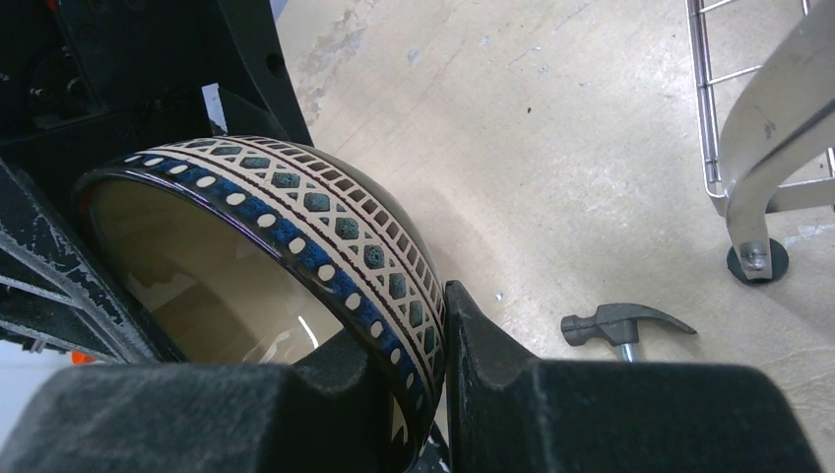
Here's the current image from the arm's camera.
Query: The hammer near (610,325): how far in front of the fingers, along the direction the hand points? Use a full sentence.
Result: The approach-axis offset between the TCP and the hammer near (610,325) is 2.6 centimeters.
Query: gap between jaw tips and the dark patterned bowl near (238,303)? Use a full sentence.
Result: The gap from the gripper tips to the dark patterned bowl near (238,303) is around 7.0 centimeters.
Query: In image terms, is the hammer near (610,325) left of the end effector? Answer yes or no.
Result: No
